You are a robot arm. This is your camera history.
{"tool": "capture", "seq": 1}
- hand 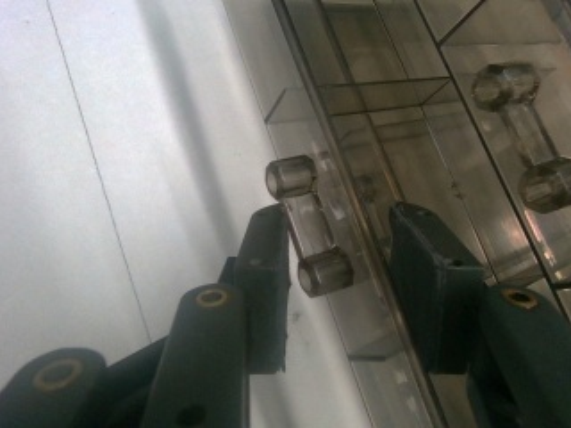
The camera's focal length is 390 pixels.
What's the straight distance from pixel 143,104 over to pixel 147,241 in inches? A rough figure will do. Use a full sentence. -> Between pixel 143,104 and pixel 147,241, the distance is 2 in.
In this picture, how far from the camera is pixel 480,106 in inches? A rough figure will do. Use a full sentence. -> Seen from the camera, pixel 480,106 lies at a depth of 3 in.
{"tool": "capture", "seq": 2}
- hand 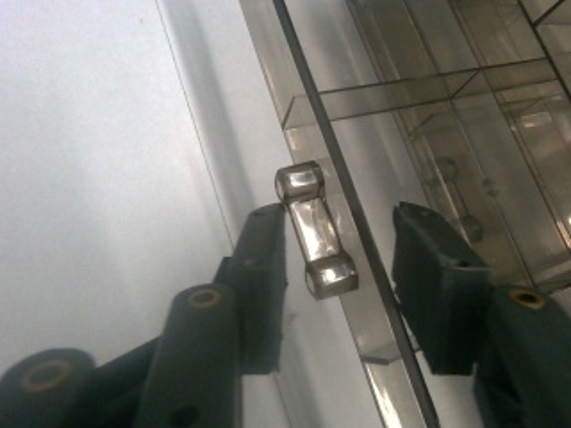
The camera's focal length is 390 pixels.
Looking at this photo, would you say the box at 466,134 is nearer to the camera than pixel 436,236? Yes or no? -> no
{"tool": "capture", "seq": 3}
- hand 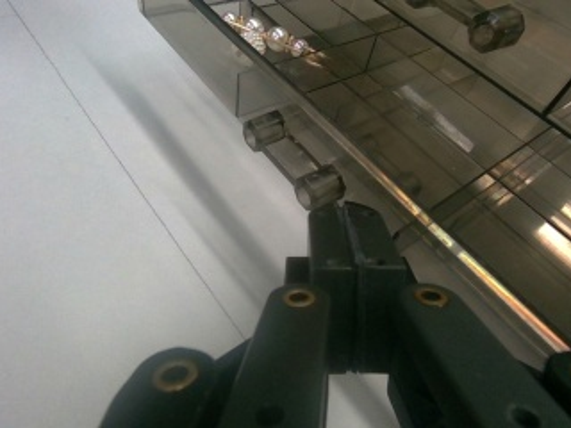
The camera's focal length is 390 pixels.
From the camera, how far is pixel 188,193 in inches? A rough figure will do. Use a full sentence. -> The picture puts pixel 188,193 at a depth of 6 in.
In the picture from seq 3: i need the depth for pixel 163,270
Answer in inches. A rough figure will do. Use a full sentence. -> Pixel 163,270 lies at roughly 6 in from the camera.
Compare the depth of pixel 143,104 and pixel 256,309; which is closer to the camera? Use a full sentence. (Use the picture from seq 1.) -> Measured from the camera, the closer of pixel 143,104 and pixel 256,309 is pixel 256,309.
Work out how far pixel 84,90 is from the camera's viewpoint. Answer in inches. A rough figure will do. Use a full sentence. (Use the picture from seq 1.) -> The estimated depth of pixel 84,90 from the camera is 6 in.
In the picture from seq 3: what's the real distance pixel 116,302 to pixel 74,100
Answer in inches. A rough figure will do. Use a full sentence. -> Pixel 116,302 and pixel 74,100 are 4 in apart.
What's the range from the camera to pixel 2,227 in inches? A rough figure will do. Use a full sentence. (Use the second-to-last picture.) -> The camera sees pixel 2,227 at a depth of 5 in.
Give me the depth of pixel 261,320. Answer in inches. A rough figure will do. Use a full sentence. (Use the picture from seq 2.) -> The distance from the camera to pixel 261,320 is 3 in.
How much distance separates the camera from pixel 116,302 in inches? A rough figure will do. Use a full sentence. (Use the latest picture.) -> Pixel 116,302 is at a depth of 5 in.
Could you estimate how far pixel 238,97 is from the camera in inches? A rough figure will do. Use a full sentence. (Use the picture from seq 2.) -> Pixel 238,97 appears at a camera distance of 6 in.
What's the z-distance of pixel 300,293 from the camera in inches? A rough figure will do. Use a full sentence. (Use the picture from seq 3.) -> The distance from the camera to pixel 300,293 is 3 in.
